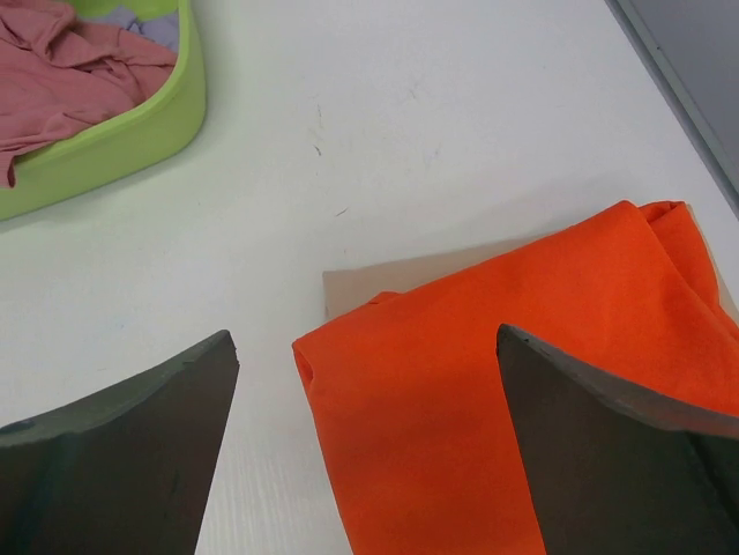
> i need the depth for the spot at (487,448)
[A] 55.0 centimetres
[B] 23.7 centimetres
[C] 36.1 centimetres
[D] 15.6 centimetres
B
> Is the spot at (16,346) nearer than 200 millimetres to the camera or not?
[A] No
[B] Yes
A
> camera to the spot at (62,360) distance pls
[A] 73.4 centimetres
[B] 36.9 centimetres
B
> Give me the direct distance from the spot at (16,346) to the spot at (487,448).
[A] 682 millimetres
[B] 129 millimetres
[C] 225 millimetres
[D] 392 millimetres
D
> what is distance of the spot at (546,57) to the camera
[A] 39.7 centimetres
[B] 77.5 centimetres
A
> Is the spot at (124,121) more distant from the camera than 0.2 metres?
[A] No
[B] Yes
B
